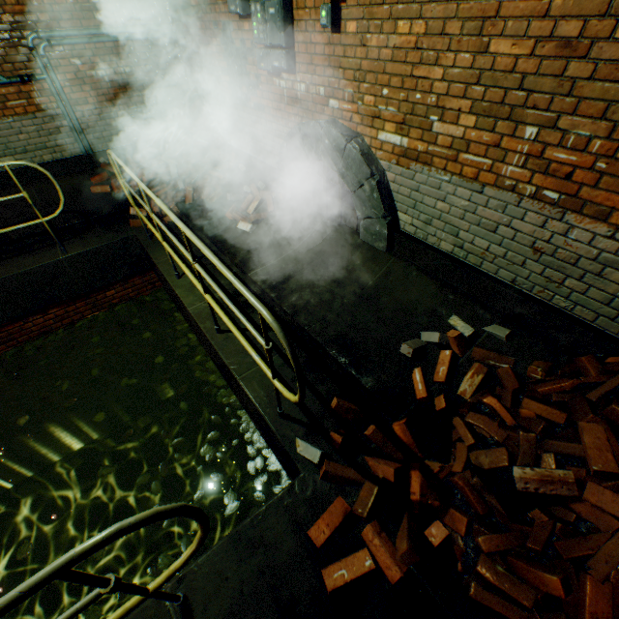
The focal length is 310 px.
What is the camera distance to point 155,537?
6312mm

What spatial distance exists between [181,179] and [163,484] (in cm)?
650

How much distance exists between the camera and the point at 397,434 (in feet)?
8.23

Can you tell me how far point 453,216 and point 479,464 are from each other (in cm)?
214

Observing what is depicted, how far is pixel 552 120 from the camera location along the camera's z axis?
6.79 ft

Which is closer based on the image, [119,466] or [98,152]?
[98,152]

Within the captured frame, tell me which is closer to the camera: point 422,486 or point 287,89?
point 422,486

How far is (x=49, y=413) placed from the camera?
5.96m

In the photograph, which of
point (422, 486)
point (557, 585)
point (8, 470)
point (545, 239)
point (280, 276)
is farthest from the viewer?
point (8, 470)

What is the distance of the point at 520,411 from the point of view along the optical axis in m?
2.38

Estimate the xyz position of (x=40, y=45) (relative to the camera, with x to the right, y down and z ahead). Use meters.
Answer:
(-4.22, -4.13, 4.85)

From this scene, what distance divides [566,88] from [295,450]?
311 centimetres

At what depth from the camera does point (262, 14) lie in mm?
3525

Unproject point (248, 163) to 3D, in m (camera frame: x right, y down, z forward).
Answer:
(-1.11, -2.63, 5.59)

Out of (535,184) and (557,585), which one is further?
(535,184)

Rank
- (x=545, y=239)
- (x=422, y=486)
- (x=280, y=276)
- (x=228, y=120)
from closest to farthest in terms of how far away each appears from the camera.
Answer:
1. (x=422, y=486)
2. (x=545, y=239)
3. (x=280, y=276)
4. (x=228, y=120)

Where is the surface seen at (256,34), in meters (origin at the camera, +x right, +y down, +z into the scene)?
(-0.64, -3.32, 3.74)

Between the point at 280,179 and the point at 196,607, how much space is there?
4.77m

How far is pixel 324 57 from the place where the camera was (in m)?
3.33

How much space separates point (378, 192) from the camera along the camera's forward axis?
331 centimetres

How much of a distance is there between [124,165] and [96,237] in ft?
6.61

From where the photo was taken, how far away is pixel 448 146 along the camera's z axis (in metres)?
2.70

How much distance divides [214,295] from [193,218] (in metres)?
1.99
